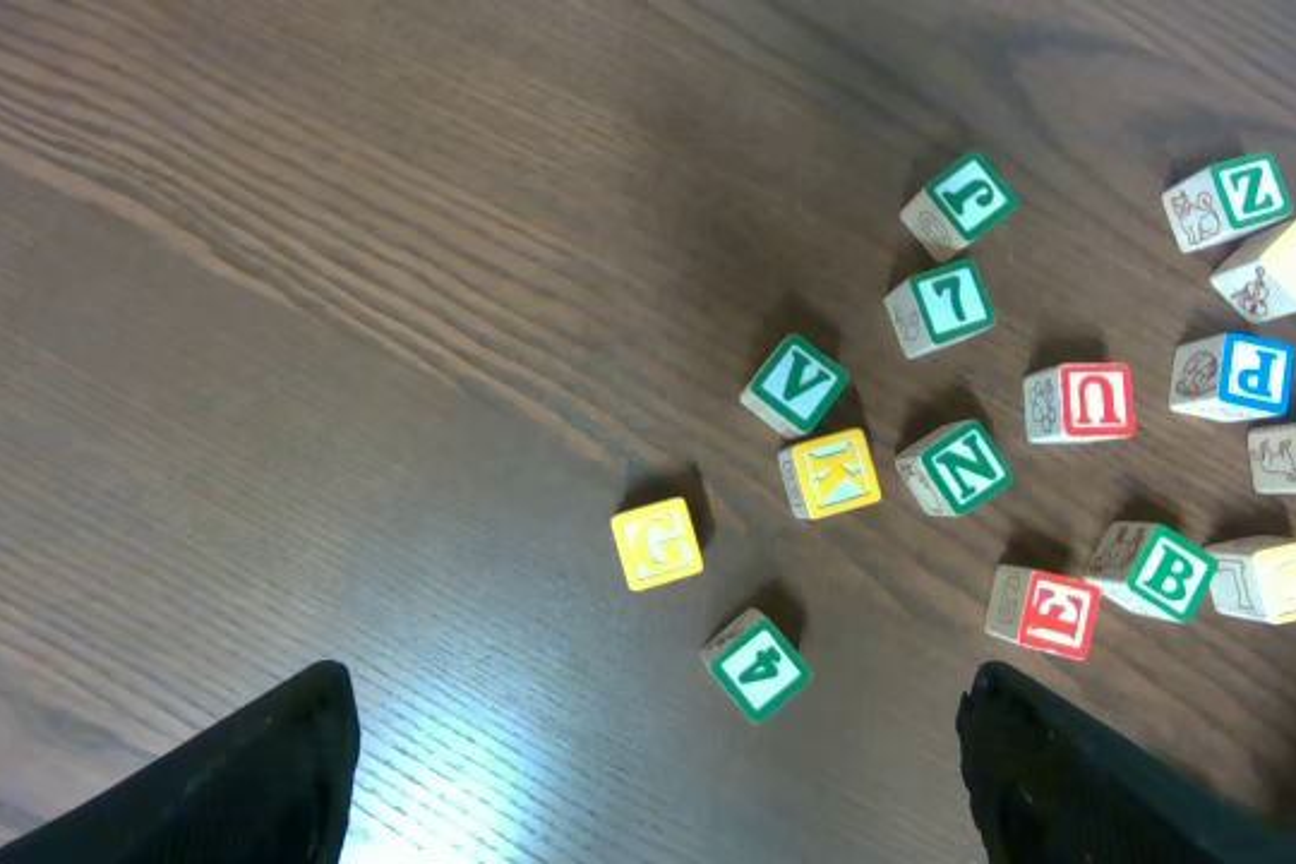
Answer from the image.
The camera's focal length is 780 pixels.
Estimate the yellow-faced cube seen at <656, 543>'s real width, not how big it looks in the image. 31 millimetres.
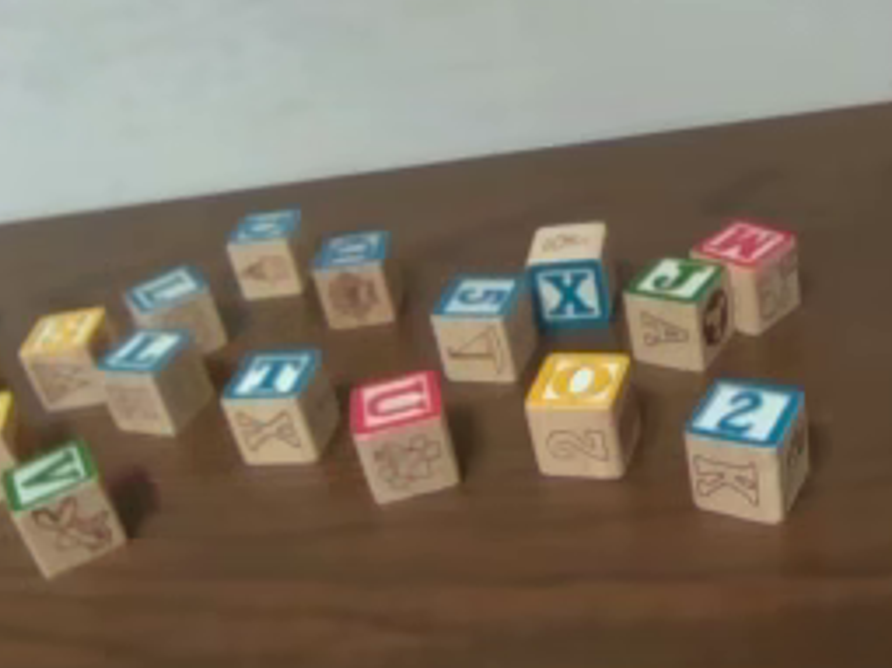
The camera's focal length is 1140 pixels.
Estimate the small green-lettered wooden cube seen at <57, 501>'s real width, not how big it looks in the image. 29 millimetres.
